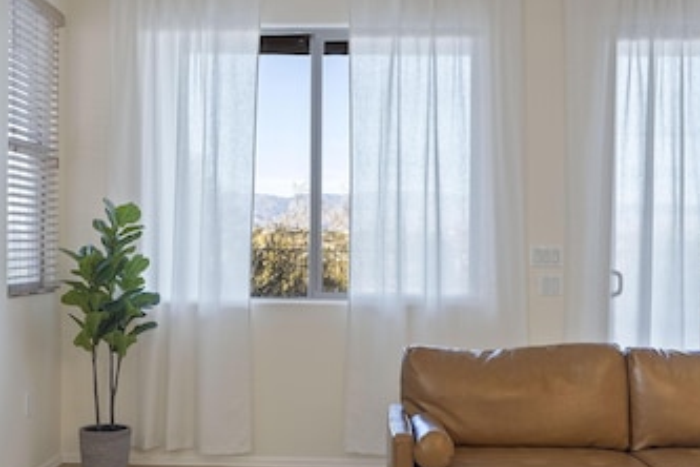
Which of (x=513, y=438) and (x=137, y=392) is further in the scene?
(x=137, y=392)

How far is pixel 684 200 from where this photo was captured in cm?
552

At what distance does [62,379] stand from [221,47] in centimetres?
205

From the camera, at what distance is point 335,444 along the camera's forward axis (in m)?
5.64

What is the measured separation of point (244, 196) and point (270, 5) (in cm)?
108

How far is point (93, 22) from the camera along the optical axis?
18.9 feet

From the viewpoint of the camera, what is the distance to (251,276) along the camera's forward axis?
18.5ft

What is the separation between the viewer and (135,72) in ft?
18.4

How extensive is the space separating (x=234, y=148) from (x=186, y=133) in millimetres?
275

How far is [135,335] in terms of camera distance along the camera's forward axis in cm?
524

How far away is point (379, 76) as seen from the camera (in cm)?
559

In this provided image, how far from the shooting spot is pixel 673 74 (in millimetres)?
5542

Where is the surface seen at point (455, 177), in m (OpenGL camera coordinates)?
(0.57, 0.30, -5.55)

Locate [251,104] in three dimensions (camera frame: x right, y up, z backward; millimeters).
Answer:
(-537, 696, -5577)

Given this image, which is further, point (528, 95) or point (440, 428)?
point (528, 95)

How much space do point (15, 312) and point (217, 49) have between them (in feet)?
5.85

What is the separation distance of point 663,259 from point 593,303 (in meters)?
0.43

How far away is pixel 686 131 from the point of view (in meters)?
5.53

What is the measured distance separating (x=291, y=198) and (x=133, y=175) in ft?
2.91

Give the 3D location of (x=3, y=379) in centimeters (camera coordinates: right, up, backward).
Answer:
(-165, -69, -477)
